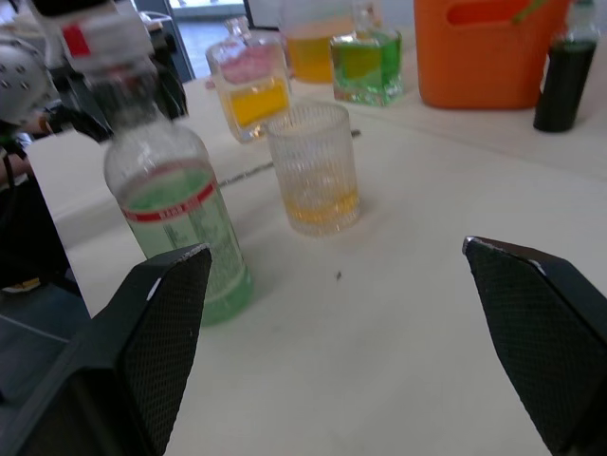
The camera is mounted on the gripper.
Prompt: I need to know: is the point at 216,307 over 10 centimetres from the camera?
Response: Yes.

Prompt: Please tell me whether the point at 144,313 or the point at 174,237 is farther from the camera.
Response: The point at 174,237.

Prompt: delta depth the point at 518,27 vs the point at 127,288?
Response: Roughly 30.7 centimetres.

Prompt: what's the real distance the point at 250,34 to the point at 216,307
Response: Roughly 36.1 centimetres.

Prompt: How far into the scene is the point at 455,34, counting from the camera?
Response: Roughly 40.7 centimetres.

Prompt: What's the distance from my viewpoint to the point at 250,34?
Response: Roughly 46.4 centimetres.

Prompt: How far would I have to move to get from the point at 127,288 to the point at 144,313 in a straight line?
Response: Roughly 0.9 centimetres.

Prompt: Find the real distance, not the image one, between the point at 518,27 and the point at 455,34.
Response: Roughly 6.1 centimetres.

